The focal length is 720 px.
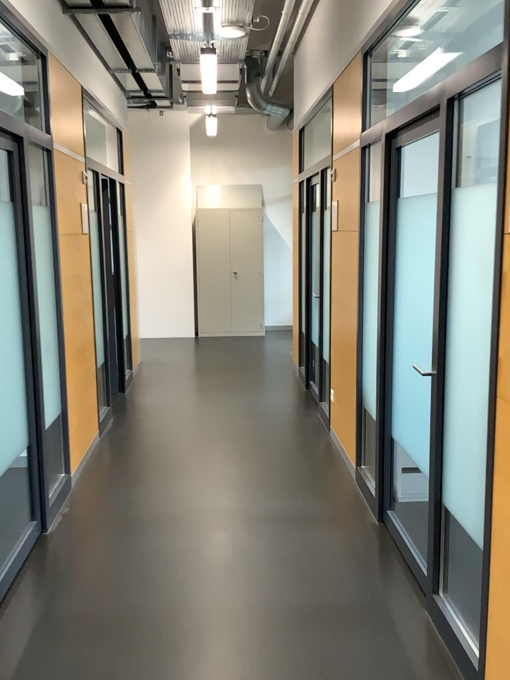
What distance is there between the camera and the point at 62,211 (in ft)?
14.0

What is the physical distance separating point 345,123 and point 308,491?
233cm

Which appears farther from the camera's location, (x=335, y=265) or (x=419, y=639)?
(x=335, y=265)

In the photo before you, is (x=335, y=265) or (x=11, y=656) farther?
(x=335, y=265)

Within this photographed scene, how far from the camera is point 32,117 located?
4.06m

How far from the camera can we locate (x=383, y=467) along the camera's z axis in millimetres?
4200

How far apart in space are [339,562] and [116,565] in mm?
1081

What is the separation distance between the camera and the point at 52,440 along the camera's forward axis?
4.11 m

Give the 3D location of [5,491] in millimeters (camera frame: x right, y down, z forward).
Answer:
(-1132, 686, 3247)

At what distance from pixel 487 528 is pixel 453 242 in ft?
3.57

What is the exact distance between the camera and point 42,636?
2879mm

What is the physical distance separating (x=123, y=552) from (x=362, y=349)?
1840 mm

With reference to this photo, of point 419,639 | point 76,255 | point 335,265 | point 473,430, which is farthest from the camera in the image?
point 335,265

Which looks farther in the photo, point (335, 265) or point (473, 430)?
point (335, 265)

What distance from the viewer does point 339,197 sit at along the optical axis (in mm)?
4799

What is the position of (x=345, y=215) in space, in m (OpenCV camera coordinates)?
(0.58, -0.80, 4.63)

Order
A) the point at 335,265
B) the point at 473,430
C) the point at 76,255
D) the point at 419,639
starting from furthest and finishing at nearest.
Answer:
1. the point at 335,265
2. the point at 76,255
3. the point at 419,639
4. the point at 473,430

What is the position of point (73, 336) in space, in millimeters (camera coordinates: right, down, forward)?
(-1188, -25, 4669)

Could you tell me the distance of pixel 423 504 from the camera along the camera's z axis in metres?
4.07

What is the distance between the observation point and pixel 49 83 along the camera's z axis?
417 cm

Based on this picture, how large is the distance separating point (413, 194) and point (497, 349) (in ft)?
8.50

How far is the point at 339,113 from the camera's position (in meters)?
4.78

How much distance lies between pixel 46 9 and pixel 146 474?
2.90m
